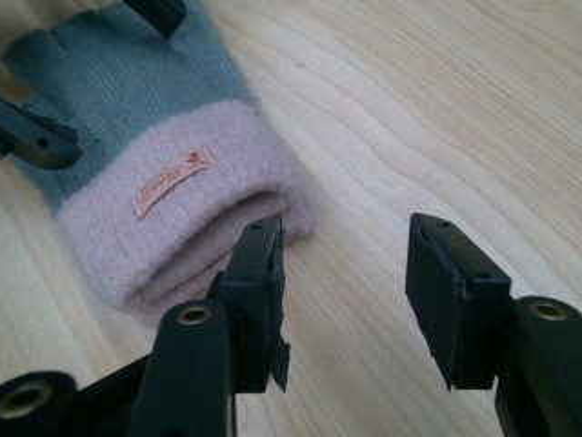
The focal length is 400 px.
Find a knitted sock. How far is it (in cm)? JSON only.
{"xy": [182, 172], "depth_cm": 13.6}
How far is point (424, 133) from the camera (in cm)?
18.3
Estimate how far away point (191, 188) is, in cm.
13.3
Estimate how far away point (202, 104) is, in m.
0.184
